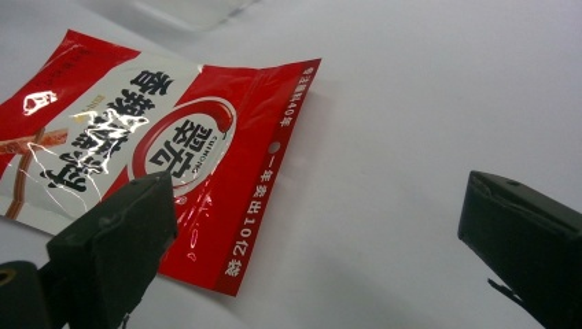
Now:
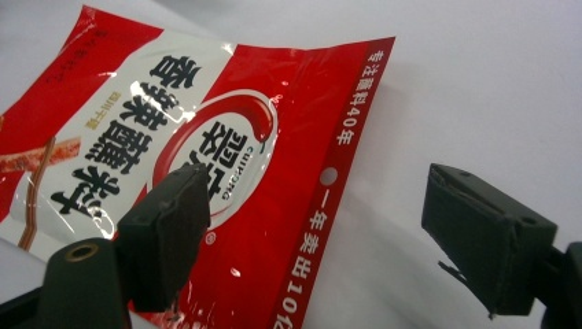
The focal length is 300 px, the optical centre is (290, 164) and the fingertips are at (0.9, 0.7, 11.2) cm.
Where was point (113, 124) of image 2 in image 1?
[97, 119]
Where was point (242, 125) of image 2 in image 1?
[208, 122]
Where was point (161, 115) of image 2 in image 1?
[139, 114]
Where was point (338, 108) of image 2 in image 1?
[281, 105]
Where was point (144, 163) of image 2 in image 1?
[125, 150]
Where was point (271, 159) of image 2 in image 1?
[230, 145]
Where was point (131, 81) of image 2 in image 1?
[113, 88]
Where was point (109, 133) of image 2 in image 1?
[93, 126]
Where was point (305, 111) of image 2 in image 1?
[257, 109]
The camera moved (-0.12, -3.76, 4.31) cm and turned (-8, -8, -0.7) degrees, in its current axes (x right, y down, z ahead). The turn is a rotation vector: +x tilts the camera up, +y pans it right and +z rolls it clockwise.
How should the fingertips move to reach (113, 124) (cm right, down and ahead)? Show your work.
Match in image 1: (97, 119)
Lens distortion: small
Without the rotation = (97, 119) rotated by (8, 8, 0.7) degrees = (148, 78)
Shift in y = 78 - 124 = -46 px
Pixels from centre = 78 - 164 = -86 px
Depth = (focal length · move down - pixels from centre · move ahead) / shift = (300 · (-3.76) - (-86) · 4.31) / (-46) = (-1128 - (-370.66)) / (-46) = -757.34 / (-46) = 16.5 cm
Right of the camera ≈ -9.9 cm
Down from the camera ≈ -2.2 cm
Offset = (right, down, depth) - fingertips = (-9.9, -2.2, 16.5) - (0.9, 0.7, 11.2) = (-10.8, -2.9, 5.3) cm
Would closing now pinch that exact spot? no
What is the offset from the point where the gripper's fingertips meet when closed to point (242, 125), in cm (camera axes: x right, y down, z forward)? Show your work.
Match in image 1: (208, 122)
Lens distortion: small
Without the rotation = (208, 122) rotated by (8, 8, 0.7) degrees = (251, 79)
Shift in y = 79 - 125 = -46 px
Pixels from centre = 79 - 164 = -85 px
Depth = (focal length · move down - pixels from centre · move ahead) / shift = (300 · (-3.76) - (-85) · 4.31) / (-46) = (-1128 - (-366.35)) / (-46) = -761.65 / (-46) = 16.6 cm
Right of the camera = (x - centre x) · depth / focal length = (242 - 290) · 16.6 / 300 = -2.7 cm
Down from the camera = (y - centre y) · depth / focal length = (125 - 164) · 16.6 / 300 = -2.2 cm
Offset = (right, down, depth) - fingertips = (-2.7, -2.2, 16.6) - (0.9, 0.7, 11.2) = (-3.6, -2.9, 5.4) cm
Would closing now pinch that exact spot? no
